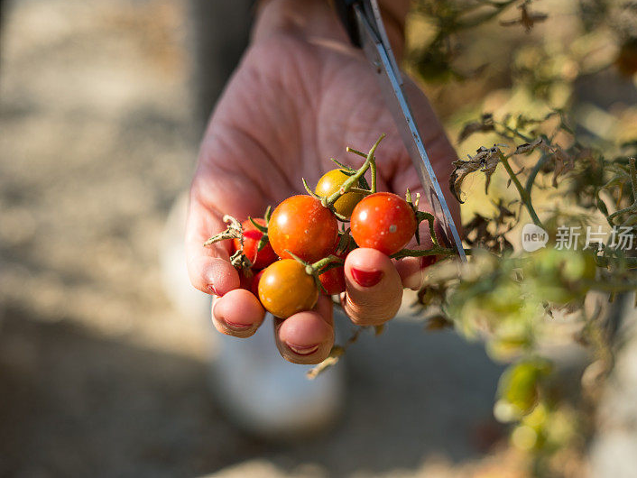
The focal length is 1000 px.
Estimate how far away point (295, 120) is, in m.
0.501
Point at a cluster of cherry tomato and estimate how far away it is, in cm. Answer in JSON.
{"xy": [318, 237], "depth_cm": 35.8}
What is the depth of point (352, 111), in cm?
47.4
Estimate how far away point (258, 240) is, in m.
0.391
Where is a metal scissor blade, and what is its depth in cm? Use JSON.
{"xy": [406, 121], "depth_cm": 37.5}
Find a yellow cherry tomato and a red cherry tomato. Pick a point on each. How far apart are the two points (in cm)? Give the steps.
Yellow cherry tomato: at (287, 289), depth ≈ 35.2 cm
Red cherry tomato: at (302, 229), depth ≈ 35.6 cm
Offset across the image ≈ 2.2 cm
Depth offset = 35.6 - 35.2 = 0.4 cm
Total distance = sqrt(offset across the image^2 + depth offset^2) = sqrt(2.2^2 + 0.4^2) = 2.2 cm
